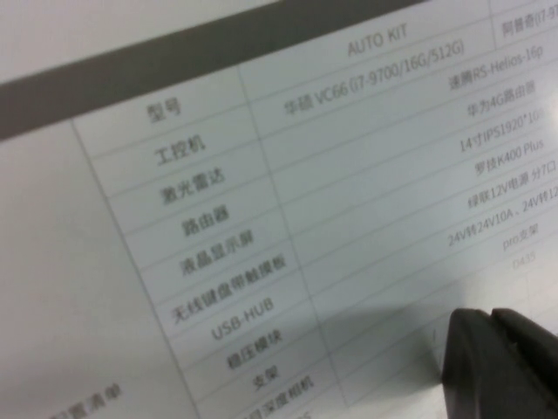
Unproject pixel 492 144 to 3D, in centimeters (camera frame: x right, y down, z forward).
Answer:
(4.9, -1.6, 12.0)

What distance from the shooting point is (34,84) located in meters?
0.085

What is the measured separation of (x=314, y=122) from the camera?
102mm

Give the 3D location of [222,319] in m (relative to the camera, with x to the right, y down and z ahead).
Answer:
(-0.010, 0.019, 0.099)

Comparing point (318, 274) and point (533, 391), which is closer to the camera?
point (533, 391)

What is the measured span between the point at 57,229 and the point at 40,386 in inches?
1.06

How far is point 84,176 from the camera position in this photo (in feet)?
0.290

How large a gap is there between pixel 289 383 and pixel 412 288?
0.112 ft

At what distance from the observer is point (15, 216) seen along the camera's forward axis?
0.281ft

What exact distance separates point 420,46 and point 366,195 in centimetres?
3.3

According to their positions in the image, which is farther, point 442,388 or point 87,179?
point 442,388

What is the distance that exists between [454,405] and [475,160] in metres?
0.053

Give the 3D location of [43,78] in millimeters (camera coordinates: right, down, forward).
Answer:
(-37, -22, 85)

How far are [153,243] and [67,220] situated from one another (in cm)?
1.4

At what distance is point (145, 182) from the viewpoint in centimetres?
9.2

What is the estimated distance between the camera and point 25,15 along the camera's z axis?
0.277 ft

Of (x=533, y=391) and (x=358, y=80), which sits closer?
(x=533, y=391)

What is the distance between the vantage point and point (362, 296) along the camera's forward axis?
111mm

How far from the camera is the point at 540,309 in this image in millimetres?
132

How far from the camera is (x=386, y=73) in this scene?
0.108 m

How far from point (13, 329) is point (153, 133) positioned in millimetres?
40
